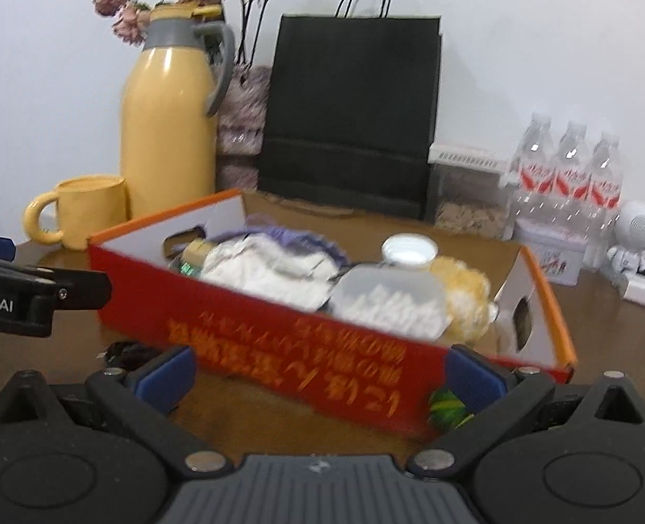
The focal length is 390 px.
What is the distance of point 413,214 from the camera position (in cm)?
53.0

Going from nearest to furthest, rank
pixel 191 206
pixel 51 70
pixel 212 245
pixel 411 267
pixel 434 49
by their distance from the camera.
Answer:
pixel 411 267 → pixel 212 245 → pixel 191 206 → pixel 434 49 → pixel 51 70

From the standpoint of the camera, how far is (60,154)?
2.999 feet

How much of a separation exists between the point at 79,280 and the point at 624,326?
1.683 feet

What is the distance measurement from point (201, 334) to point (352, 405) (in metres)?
0.103

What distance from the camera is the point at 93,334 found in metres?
0.268

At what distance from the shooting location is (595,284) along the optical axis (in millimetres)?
478

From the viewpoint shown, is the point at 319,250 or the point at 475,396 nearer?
the point at 475,396

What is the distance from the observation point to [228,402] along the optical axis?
22.4 cm

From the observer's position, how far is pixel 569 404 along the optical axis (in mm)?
75

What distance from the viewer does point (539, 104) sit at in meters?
0.518

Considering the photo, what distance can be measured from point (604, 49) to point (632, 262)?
354 millimetres

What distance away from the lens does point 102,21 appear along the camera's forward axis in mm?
735

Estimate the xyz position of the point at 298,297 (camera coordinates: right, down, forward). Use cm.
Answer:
(-1.7, 2.5, 28.0)

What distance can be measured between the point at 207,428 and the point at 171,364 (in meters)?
0.114

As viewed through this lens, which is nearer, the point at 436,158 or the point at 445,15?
the point at 436,158

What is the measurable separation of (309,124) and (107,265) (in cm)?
39.0

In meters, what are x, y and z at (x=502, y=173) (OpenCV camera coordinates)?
(0.221, -0.108, 0.434)

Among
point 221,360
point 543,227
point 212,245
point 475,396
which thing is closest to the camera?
point 475,396

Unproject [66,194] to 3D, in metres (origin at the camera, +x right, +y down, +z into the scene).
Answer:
(-0.307, -0.079, 0.390)

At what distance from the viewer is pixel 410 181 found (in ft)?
1.703

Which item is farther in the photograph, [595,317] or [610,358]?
[595,317]

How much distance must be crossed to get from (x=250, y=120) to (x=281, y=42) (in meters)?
0.135
